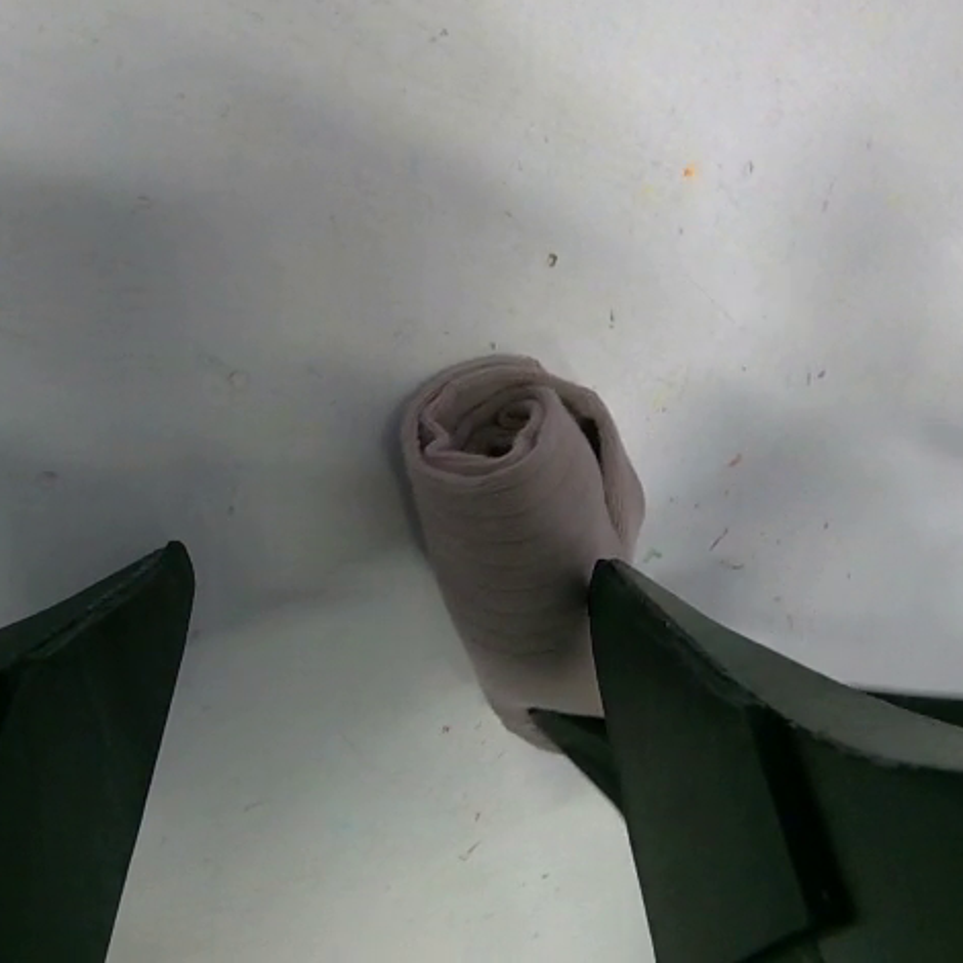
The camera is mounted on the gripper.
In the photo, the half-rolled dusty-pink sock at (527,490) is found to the right of the gripper.
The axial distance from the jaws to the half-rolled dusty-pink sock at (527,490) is 1.2cm.
